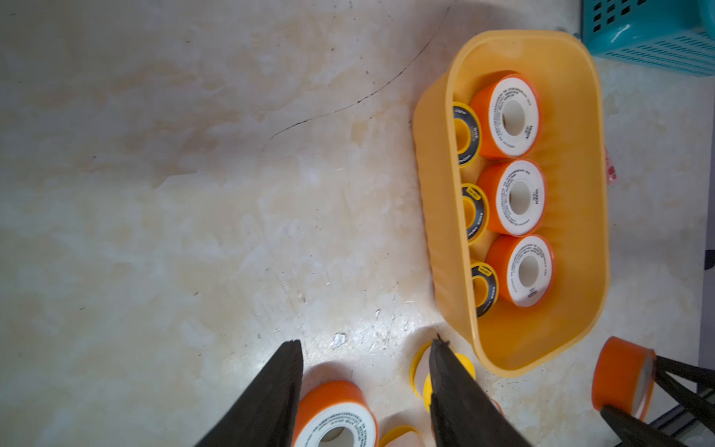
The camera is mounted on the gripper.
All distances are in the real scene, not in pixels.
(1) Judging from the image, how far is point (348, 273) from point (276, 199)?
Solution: 3.2 inches
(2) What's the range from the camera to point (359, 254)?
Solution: 8.4 inches
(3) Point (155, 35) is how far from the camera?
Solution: 6.2 inches
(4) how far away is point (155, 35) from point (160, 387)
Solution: 8.6 inches
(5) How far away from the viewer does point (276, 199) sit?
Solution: 7.4 inches
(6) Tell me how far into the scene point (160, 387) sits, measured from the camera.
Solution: 6.8 inches
